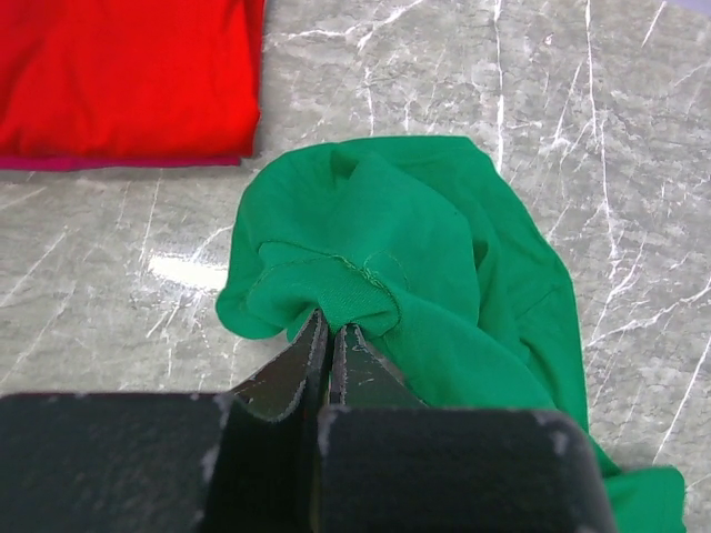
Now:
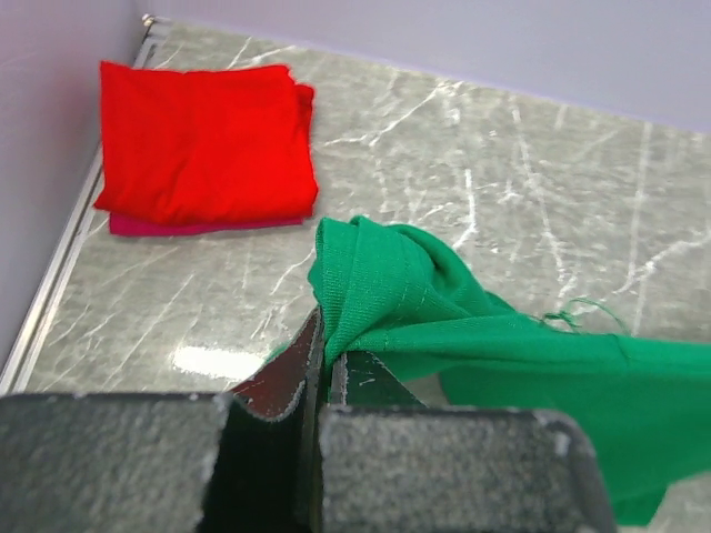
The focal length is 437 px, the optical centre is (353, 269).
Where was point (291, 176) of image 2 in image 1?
[215, 88]
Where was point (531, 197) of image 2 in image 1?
[590, 147]
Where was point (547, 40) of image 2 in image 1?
out of view
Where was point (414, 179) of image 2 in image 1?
[420, 105]
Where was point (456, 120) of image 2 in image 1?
[495, 14]
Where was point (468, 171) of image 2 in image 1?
[502, 99]
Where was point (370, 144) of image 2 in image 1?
[359, 43]
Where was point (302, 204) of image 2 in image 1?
[233, 138]
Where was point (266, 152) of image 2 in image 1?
[176, 43]
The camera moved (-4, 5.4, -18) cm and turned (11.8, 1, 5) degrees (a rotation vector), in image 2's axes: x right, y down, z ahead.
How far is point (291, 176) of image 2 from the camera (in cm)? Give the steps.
Same point in image 1: (215, 88)
Lens distortion: small
Corrected for the turn = (215, 88) rotated by (-11.8, -1, -5) degrees = (204, 198)
Parallax in x = 204 − 291 = -87 px
Pixels from centre = 204 − 353 = -149 px
Depth = (focal length × move right − pixels from centre × move ahead) / parallax = (437 × (-4) − (-149) × (-18)) / (-87) = (-1748 − 2682) / (-87) = -4430 / (-87) = 50.9 cm
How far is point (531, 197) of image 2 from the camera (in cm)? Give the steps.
Same point in image 1: (590, 147)
Lens distortion: small
Corrected for the turn = (590, 147) rotated by (-11.8, -1, -5) degrees = (564, 222)
Parallax in x = 564 − 531 = 33 px
Pixels from centre = 564 − 353 = 211 px
Depth = (focal length × move right − pixels from centre × move ahead) / parallax = (437 × (-4) − 211 × (-18)) / 33 = (-1748 − (-3798)) / 33 = 2050 / 33 = 62.1 cm
